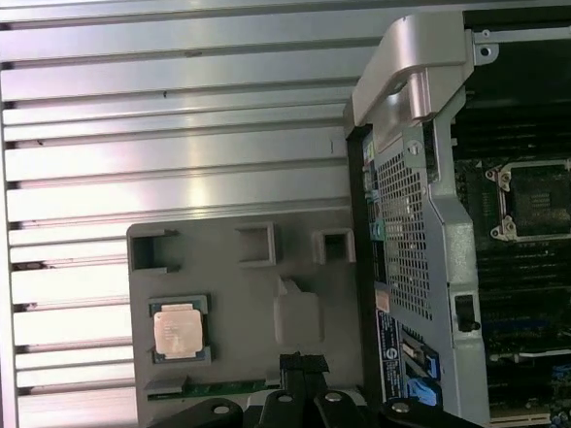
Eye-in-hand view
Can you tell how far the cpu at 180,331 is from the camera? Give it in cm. 34.3
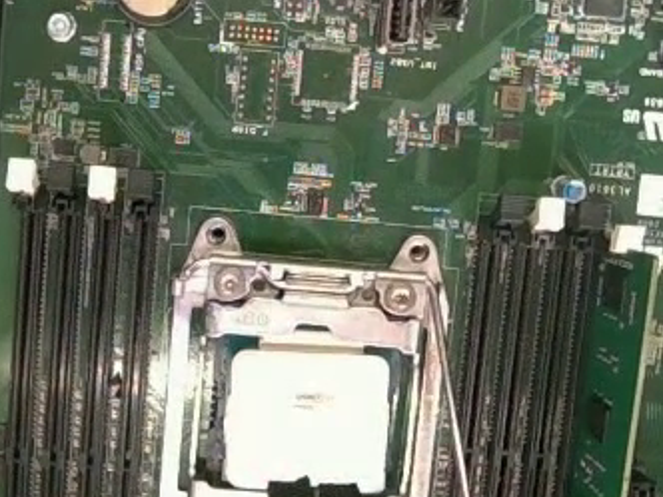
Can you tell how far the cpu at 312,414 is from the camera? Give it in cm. 21.9
